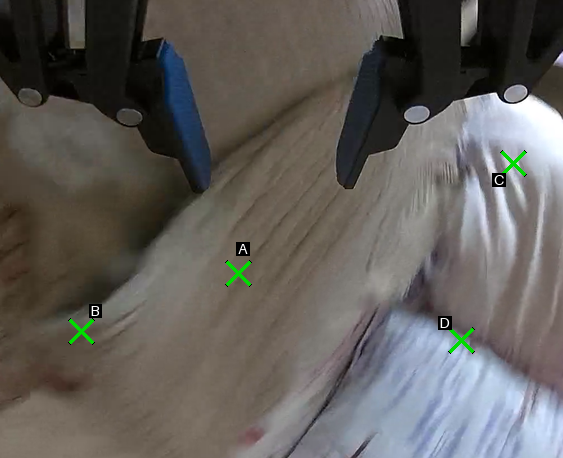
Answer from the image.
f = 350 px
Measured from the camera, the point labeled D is 287 millimeters away.
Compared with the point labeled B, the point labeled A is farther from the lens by 49 millimeters.
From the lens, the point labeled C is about 356 millimeters away.
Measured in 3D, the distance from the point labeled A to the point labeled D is 247 millimeters.
